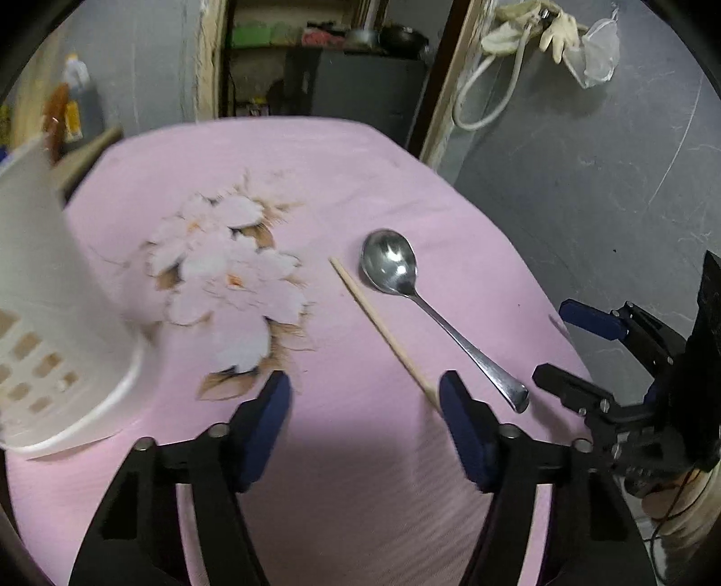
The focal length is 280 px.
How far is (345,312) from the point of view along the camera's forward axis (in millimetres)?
169

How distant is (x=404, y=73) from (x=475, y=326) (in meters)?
1.206

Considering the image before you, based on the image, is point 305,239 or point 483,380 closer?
point 483,380

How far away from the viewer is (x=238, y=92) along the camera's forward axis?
124.8 cm

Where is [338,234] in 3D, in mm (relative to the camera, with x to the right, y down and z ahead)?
(-18, -54, 210)

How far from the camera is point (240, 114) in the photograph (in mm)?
1306

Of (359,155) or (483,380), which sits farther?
(359,155)

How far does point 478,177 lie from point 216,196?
2.885 ft

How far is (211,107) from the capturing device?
1.559ft

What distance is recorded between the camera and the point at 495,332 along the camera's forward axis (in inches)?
6.99

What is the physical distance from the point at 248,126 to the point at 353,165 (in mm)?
184

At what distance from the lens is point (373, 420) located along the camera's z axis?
130 mm

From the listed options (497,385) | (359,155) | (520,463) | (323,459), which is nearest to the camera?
(520,463)

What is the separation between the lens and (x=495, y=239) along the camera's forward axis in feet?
0.796

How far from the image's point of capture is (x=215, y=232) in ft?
0.600

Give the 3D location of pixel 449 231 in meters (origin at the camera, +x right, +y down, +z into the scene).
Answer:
(0.078, -0.066, 0.233)

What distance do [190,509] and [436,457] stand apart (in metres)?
0.122
